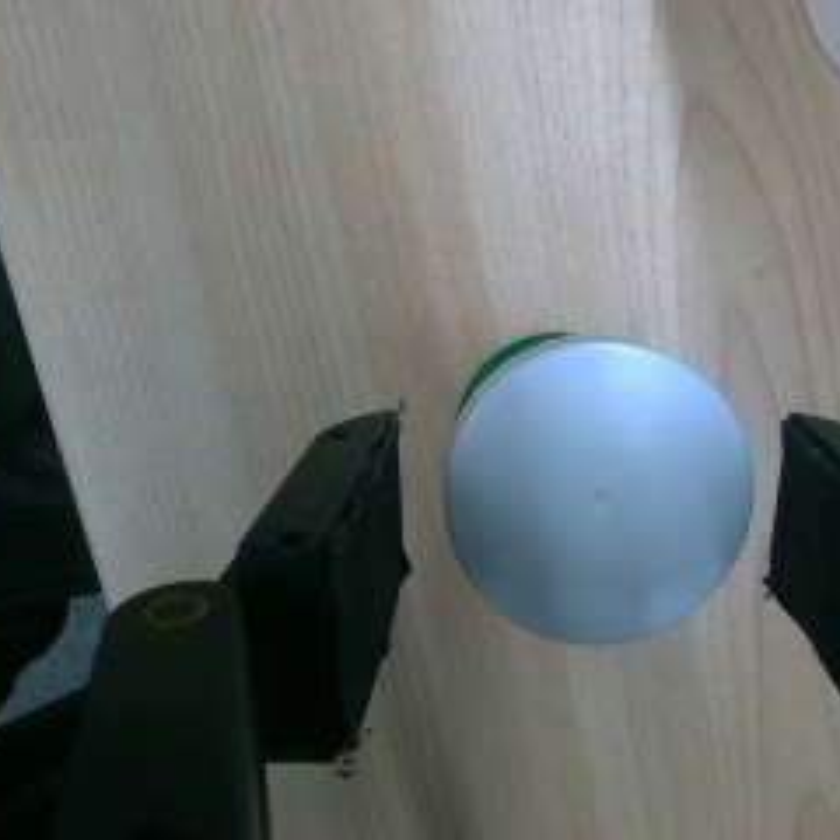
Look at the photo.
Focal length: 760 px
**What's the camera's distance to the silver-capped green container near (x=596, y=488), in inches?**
About 3.7 inches.

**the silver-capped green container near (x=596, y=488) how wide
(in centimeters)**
3.8 centimeters

